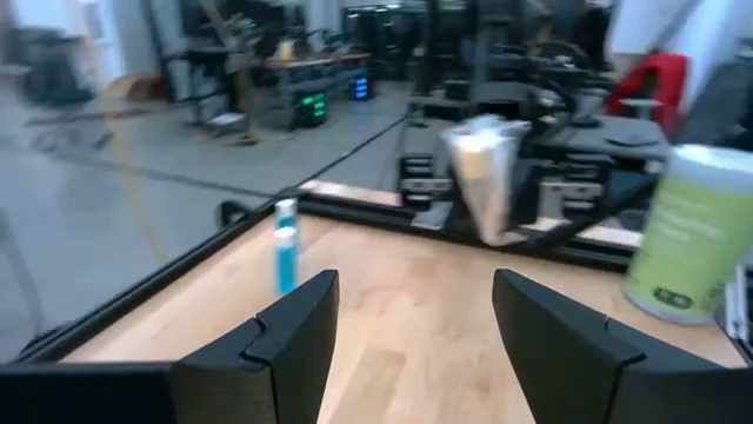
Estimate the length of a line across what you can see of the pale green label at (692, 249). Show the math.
Physical size ≈ 16.6 cm
Edges: (671, 313), (712, 191)
Size in the image = √((712 - 671)² + (313 - 191)²) = 129 px
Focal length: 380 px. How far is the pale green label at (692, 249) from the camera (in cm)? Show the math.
Depth = focal length × physical size / size in the image = 380 × 16.6 / 129 = 48.9 cm
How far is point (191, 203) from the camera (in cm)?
293.5
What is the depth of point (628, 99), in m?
3.022
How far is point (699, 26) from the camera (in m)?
4.127
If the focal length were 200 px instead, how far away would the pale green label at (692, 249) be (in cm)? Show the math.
Depth = focal length × physical size / size in the image = 200 × 16.6 / 129 = 25.7 cm
